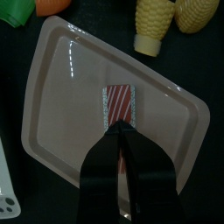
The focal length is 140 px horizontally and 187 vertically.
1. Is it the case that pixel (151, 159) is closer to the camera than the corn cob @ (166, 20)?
yes
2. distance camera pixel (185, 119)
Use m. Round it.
0.16 m
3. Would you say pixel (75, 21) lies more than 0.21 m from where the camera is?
no
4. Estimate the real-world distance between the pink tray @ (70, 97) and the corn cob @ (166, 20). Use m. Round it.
0.13 m
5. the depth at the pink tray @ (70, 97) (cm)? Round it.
18 cm
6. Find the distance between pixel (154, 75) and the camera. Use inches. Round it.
6 in
